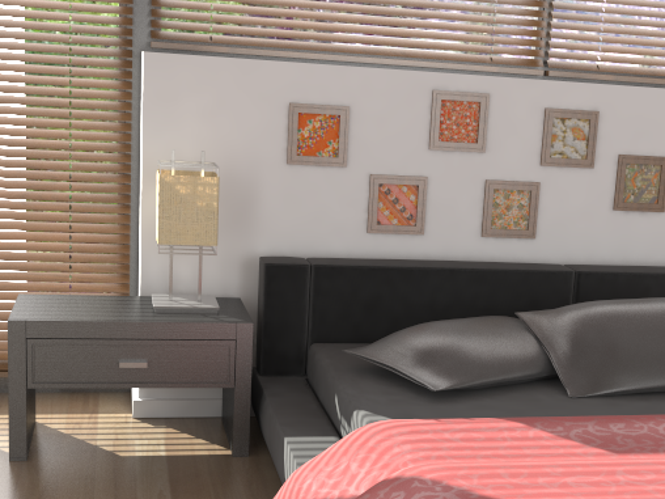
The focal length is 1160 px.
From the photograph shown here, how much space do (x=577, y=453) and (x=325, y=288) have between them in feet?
4.38

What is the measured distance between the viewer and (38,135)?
4034 mm

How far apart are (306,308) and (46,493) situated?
1.04 meters

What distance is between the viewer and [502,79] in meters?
4.00

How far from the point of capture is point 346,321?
12.6 feet

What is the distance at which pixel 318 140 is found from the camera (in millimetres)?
3921

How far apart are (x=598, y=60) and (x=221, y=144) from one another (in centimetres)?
147

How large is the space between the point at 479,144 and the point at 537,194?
0.28 metres

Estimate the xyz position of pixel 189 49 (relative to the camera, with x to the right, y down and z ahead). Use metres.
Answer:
(-0.48, -0.68, 4.06)

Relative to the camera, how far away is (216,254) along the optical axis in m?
3.62

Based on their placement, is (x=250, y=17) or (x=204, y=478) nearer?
(x=204, y=478)

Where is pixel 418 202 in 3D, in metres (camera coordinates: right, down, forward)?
(0.30, -0.16, 4.01)

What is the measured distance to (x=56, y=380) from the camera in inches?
136

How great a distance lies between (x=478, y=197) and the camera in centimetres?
405

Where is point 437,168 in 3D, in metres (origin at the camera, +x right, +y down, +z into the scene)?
(0.36, -0.28, 4.01)

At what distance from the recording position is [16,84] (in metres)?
4.06

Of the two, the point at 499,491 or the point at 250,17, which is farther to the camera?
the point at 250,17

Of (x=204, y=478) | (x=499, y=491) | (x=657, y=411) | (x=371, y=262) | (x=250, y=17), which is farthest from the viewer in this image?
(x=250, y=17)

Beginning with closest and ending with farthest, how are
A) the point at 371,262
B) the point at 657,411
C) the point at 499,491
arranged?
the point at 499,491 < the point at 657,411 < the point at 371,262

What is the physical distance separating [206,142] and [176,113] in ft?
0.43

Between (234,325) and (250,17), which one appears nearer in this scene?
(234,325)

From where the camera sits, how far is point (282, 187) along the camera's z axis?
3927mm

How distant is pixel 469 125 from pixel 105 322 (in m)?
1.41
